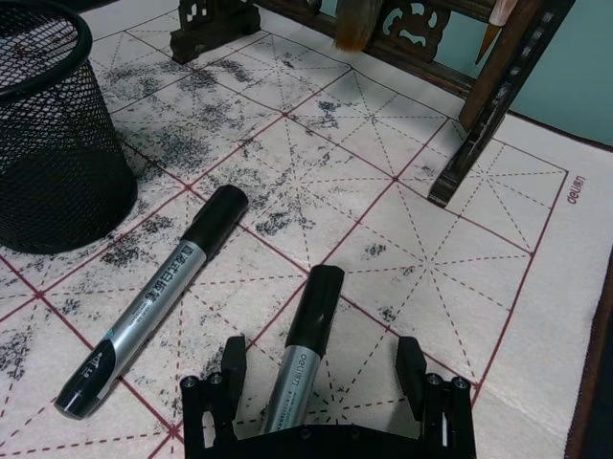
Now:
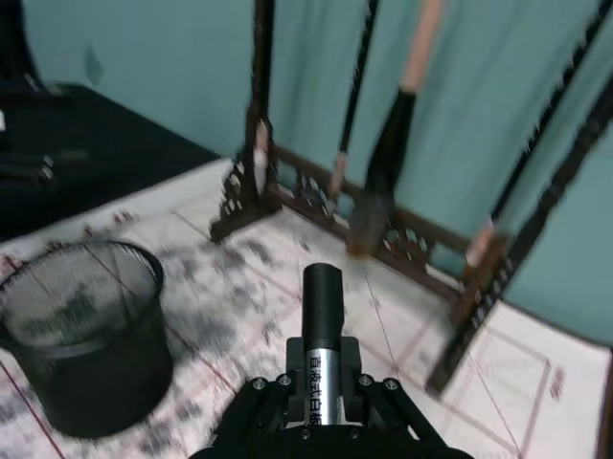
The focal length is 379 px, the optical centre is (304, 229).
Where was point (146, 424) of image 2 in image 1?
[109, 238]
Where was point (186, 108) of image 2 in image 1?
out of view
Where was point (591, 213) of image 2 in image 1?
out of view
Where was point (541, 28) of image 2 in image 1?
out of view
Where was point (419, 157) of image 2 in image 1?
out of view
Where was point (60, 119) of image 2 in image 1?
out of view
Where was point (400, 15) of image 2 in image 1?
out of view
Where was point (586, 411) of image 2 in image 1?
[605, 213]
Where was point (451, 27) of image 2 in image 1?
out of view
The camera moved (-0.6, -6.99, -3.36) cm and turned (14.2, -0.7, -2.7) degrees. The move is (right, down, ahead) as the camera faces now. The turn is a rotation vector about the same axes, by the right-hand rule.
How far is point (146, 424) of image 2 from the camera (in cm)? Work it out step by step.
In image 1: (109, 238)
Lens distortion: small
Corrected for the turn = (109, 238) rotated by (-14.2, 0.7, 2.7) degrees = (106, 325)
Parallax in y = 325 − 424 = -99 px
Pixels from centre = 325 − 229 = 96 px
Depth = (focal length × move down − pixels from centre × move ahead) ÷ parallax = (379 × (-6.99) − 96 × (-3.36)) ÷ (-99) = (-2649.21 − (-322.56)) ÷ (-99) = -2326.65 ÷ (-99) = 23.5 cm
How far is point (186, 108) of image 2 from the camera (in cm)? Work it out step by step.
In image 1: out of view, so can't triangulate
Depth ≈ 54.8 cm
